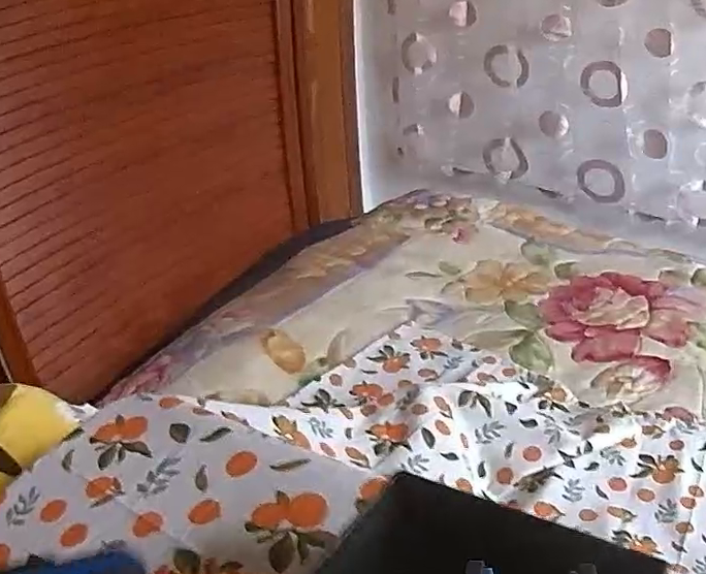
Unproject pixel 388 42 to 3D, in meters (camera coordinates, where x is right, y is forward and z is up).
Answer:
(0.078, 2.137, 0.861)

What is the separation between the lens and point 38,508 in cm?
37.2

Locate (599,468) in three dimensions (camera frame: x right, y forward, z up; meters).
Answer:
(0.278, 0.663, -0.204)

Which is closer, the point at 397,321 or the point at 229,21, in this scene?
the point at 397,321

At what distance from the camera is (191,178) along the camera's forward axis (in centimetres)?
111.3

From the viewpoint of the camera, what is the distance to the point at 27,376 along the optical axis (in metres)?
0.874

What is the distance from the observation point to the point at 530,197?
2.067m

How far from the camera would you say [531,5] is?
5.914 feet

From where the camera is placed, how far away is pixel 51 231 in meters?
0.889

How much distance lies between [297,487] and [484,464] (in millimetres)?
388

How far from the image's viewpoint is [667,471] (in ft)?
2.109

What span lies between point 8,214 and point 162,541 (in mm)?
679

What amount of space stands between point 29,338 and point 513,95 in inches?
63.32

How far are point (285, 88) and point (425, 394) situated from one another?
785mm

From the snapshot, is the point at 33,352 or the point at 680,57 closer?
the point at 33,352

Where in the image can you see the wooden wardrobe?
(19, 73)

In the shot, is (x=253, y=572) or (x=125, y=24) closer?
(x=253, y=572)

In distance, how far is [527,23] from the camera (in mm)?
1835
